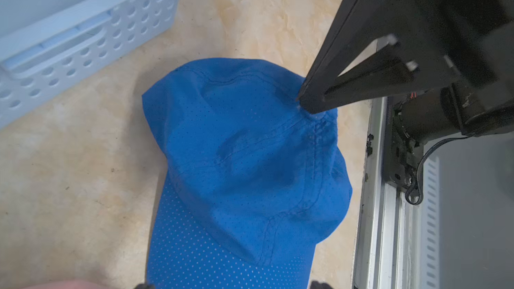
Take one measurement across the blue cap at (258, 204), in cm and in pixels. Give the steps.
Real span ≈ 14.7 cm
Edges: (158, 207), (348, 202)
Span in pixels = √((348 − 158)² + (207 − 202)²) = 190 px
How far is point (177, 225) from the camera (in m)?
0.191
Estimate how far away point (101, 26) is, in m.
0.155
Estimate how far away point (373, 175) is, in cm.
31.5
